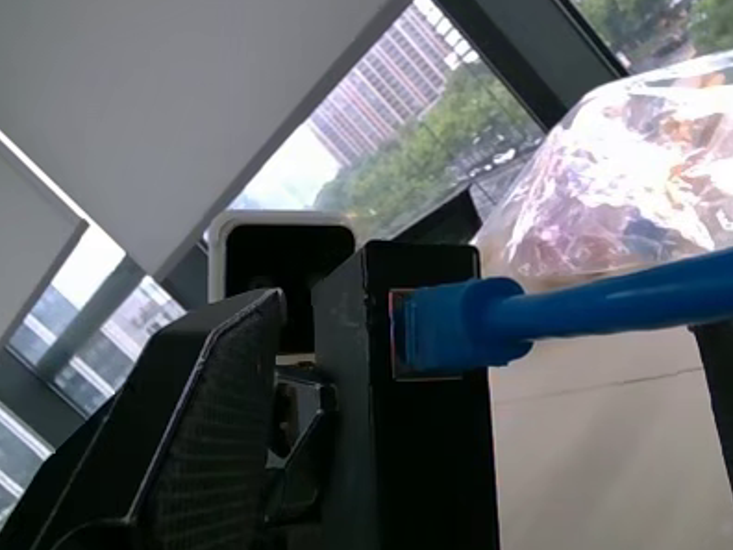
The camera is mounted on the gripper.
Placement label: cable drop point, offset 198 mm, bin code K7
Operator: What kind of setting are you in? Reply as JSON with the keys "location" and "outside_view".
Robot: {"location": "indoors, beside large windows", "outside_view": "trees and buildings"}
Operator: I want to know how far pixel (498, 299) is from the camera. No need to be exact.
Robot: 4 inches.
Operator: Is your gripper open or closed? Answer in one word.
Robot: Closed
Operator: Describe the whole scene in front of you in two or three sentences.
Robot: A blue cable with a blue connector runs in from the right and meets a black block-shaped object beside my dark gripper. Behind them are a white-rimmed object with a black face and a shiny clear plastic bag or wrapping on a pale surface. The view is tilted, and large windows with pale blinds look out on trees and tall buildings.
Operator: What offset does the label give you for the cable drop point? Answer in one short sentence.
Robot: The offset is 198 mm.
